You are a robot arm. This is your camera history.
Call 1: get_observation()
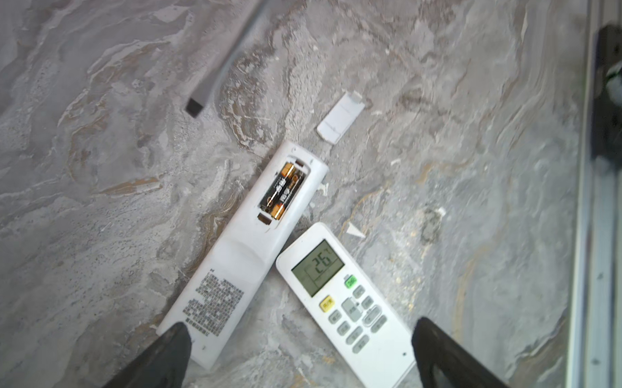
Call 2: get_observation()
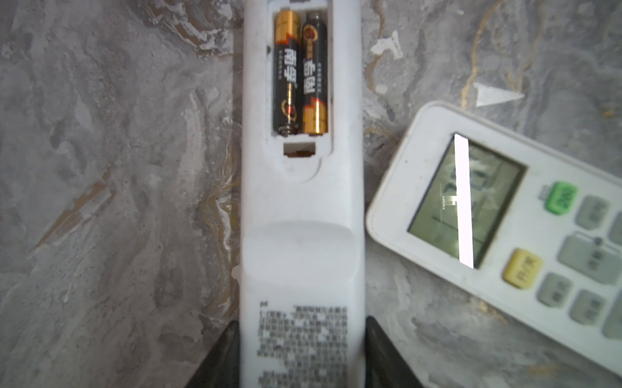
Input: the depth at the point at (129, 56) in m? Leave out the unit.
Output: 0.118
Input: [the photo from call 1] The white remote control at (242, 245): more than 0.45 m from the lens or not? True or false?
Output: false
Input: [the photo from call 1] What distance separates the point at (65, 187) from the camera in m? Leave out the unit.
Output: 0.189
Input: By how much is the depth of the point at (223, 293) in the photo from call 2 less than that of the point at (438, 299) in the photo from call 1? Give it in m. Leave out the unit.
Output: 0.112
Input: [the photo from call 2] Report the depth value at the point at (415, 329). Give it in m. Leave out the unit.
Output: 0.096
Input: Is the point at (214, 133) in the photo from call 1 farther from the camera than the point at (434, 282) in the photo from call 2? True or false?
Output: true
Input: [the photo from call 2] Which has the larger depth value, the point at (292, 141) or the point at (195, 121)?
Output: point at (195, 121)
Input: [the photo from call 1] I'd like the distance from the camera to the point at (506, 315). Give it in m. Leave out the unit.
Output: 0.221
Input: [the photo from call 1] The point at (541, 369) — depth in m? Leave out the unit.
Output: 0.213
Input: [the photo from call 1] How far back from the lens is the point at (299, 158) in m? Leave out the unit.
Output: 0.203
